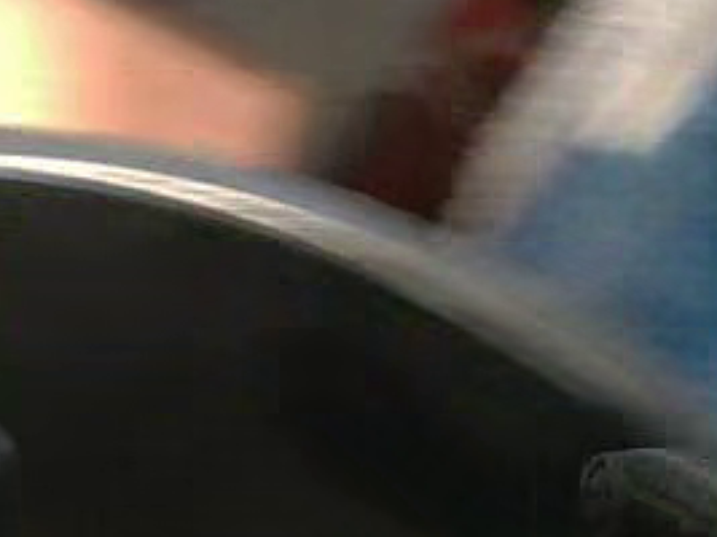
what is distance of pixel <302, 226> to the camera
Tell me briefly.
The depth of pixel <302, 226> is 16.0 centimetres.

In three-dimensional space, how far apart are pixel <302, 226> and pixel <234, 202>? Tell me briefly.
Going straight from pixel <302, 226> to pixel <234, 202> covers 1.2 centimetres.

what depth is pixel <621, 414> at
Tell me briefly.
The distance between the lens and pixel <621, 414> is 13.5 centimetres.

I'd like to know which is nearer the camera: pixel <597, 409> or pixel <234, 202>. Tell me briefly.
From the camera's viewpoint, the closer of pixel <597, 409> and pixel <234, 202> is pixel <597, 409>.

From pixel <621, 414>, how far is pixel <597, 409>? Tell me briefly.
The direct distance between pixel <621, 414> and pixel <597, 409> works out to 0.6 centimetres.

